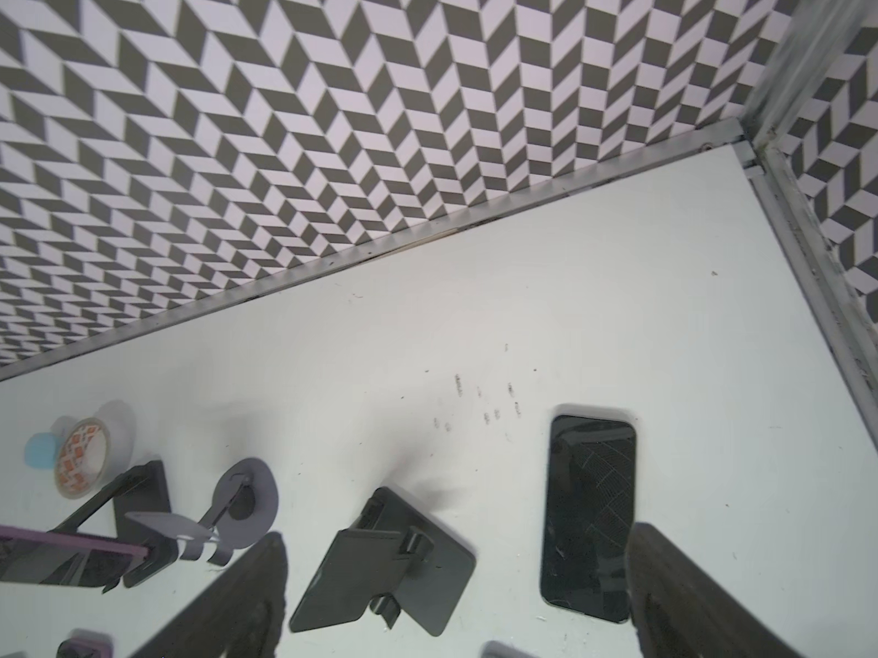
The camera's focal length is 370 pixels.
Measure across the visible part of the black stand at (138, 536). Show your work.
True size ~ 10.5 cm
Opposite edges: (101, 489), (163, 567)
Size in pixels = sqrt((163 - 101)**2 + (567 - 489)**2) = 100 px
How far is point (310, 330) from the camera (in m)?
0.440
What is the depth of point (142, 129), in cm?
28.8
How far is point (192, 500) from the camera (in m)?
0.419
